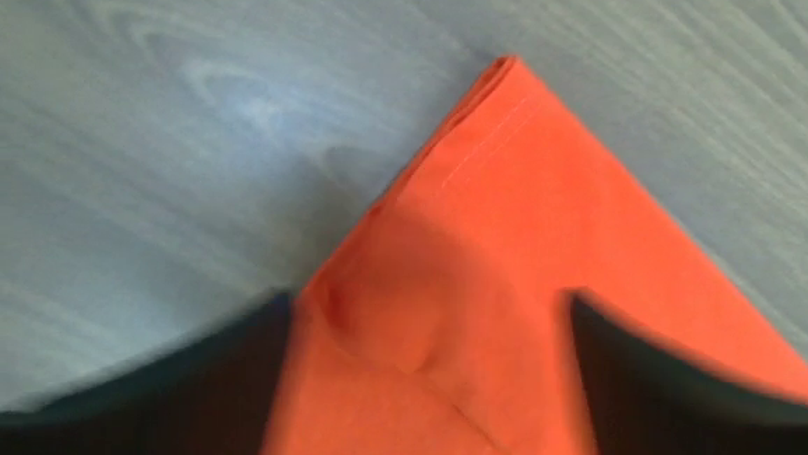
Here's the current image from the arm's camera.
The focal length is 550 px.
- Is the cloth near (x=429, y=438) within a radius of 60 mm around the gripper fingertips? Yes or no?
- no
